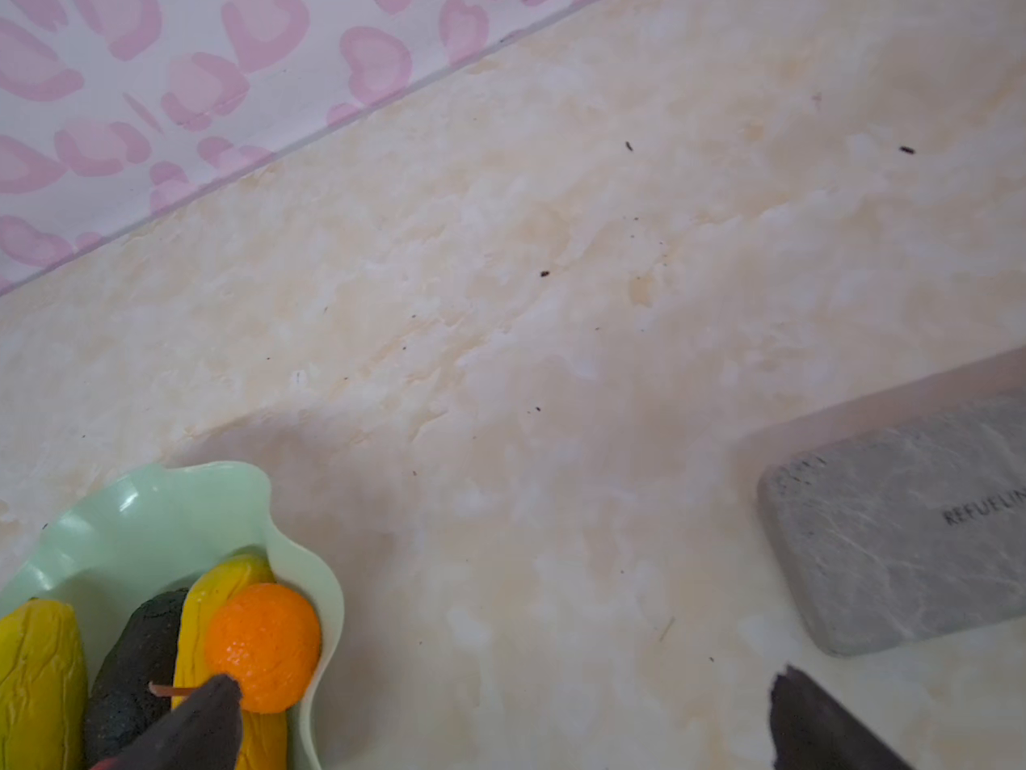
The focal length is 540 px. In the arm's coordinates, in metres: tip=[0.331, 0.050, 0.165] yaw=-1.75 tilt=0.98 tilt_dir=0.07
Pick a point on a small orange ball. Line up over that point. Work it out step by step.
Small orange ball: pixel (265, 629)
Going straight down, the gripper lands at: (625, 691)
Gap right in the picture ≈ -0.137 m
Gap up in the picture ≈ 0.023 m
Picture right, in the arm's axes = (cos(yaw), sin(yaw)) = (cos(-1.75), sin(-1.75)) = (-0.178, -0.984)
Picture up, in the arm's axes = (-sin(yaw), cos(yaw)) = (0.984, -0.178)
Move = gap right × picture right + gap up × picture up = -0.137 × (-0.178, -0.984) + 0.023 × (0.984, -0.178) = (0.047, 0.131) m
Goal = tip + move = (0.331, 0.050) + (0.047, 0.131) = (0.378, 0.181) m
Length of the move = √(0.047² + 0.131²) = 0.139 m
Lined up to begin with (within 0.02 m)? 0.139 ≥ 0.02, so no
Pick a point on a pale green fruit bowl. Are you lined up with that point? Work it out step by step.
Pale green fruit bowl: pixel (130, 545)
Going straight down, the gripper lands at: (625, 691)
Gap right in the picture ≈ -0.248 m
Gap up in the picture ≈ 0.066 m
Picture right, in the arm's axes = (cos(yaw), sin(yaw)) = (cos(-1.75), sin(-1.75)) = (-0.178, -0.984)
Picture up, in the arm's axes = (-sin(yaw), cos(yaw)) = (0.984, -0.178)
Move = gap right × picture right + gap up × picture up = -0.248 × (-0.178, -0.984) + 0.066 × (0.984, -0.178) = (0.109, 0.232) m
Goal = tip + move = (0.331, 0.050) + (0.109, 0.232) = (0.440, 0.282) m
Length of the move = √(0.109² + 0.232²) = 0.256 m
Lined up (within 0.02 m)? 0.256 ≥ 0.02, so no
